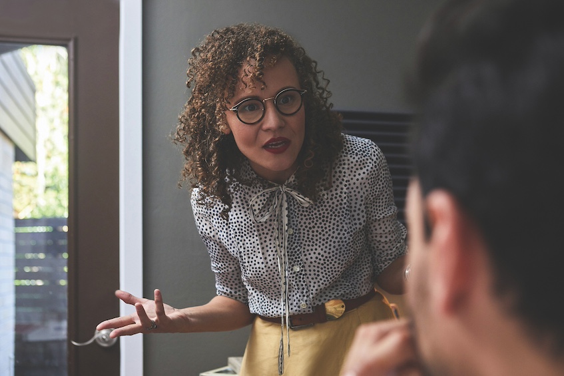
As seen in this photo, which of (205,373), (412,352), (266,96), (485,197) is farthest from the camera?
(205,373)

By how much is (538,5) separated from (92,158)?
76.7 inches

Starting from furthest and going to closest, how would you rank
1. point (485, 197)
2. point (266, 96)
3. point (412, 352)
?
point (266, 96), point (412, 352), point (485, 197)

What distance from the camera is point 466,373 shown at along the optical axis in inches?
17.8

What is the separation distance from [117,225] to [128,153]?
0.87 ft

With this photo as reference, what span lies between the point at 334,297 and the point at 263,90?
54 cm

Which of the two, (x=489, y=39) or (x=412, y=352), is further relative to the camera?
(x=412, y=352)

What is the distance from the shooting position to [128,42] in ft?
7.05

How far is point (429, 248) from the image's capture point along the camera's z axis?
1.47ft

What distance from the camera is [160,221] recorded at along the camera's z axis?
2143 mm

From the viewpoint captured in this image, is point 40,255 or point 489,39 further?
point 40,255

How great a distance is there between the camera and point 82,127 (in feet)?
7.08

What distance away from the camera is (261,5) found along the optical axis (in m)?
2.28

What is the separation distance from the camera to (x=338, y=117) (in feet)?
5.08

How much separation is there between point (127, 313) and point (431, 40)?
188cm

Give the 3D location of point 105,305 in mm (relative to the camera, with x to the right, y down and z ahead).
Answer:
(-641, 428, 2141)

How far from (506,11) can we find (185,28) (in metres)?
1.93

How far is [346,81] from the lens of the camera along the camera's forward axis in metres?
2.33

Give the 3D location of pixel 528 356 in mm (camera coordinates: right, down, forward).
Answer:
(179, 122, 428)

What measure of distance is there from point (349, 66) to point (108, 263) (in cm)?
119

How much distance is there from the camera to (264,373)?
1.48 m

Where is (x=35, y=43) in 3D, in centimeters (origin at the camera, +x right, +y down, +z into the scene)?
(-89, -52, 213)

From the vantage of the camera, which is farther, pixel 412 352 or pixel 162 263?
pixel 162 263
